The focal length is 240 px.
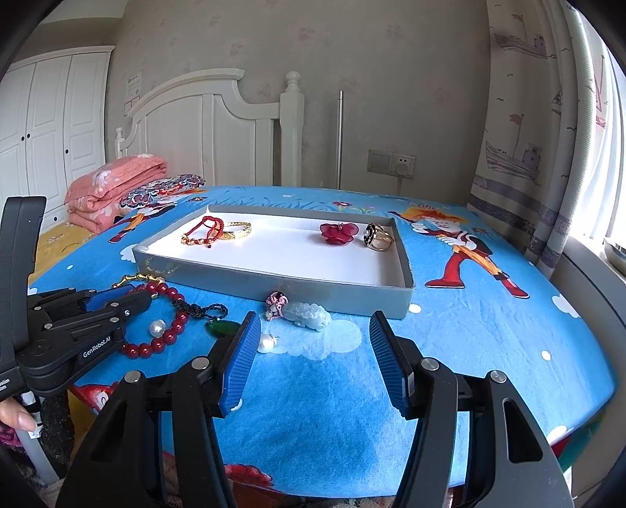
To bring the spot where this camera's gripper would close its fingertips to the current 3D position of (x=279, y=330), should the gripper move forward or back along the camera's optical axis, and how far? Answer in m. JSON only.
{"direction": "forward", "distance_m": 0.047}

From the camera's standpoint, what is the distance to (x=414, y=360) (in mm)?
78

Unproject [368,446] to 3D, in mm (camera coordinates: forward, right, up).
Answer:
(97, 28, -99)

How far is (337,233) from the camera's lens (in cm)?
29.0

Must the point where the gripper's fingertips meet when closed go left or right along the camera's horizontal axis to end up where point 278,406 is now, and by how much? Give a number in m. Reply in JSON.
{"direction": "left", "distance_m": 0.022}

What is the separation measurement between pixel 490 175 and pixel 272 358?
2.112 ft

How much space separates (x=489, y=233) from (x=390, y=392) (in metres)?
0.45

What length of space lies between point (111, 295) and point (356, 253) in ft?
0.87

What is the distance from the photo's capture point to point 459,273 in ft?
0.83

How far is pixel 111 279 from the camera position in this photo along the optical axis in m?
0.21

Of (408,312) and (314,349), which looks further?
(408,312)

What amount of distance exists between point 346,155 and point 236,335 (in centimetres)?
87.1

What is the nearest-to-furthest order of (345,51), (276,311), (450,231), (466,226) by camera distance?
(276,311)
(450,231)
(466,226)
(345,51)

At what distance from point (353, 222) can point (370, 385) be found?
0.23m

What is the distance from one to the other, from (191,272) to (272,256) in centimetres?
9.8

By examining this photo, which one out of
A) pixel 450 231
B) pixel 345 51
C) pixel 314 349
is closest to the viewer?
pixel 314 349

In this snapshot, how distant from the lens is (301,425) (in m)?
0.11

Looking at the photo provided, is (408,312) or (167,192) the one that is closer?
(408,312)

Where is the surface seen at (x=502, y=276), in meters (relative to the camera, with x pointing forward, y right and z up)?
(0.247, 0.247, -0.024)

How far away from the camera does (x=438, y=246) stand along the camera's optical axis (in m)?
0.32

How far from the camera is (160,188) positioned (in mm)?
702

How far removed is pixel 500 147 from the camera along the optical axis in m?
0.42

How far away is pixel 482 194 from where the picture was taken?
1.686ft

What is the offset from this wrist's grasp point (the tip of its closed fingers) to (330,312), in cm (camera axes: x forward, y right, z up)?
(6.6, 1.2, -0.8)

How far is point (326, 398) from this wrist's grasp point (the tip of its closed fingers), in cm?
4.7

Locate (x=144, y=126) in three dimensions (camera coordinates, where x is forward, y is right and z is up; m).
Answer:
(1.053, -1.057, 0.819)

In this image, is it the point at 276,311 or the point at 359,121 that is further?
the point at 359,121
